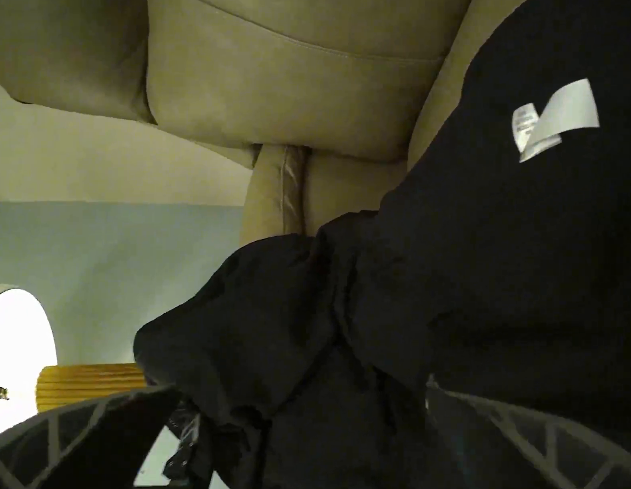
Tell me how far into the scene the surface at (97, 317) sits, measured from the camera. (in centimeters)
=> 121.3
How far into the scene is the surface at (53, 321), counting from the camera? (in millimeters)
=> 1171
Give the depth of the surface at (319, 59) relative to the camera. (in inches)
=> 16.6
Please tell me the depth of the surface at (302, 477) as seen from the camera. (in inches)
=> 10.5
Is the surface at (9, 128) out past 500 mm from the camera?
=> Yep.
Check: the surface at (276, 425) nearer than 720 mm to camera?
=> Yep.
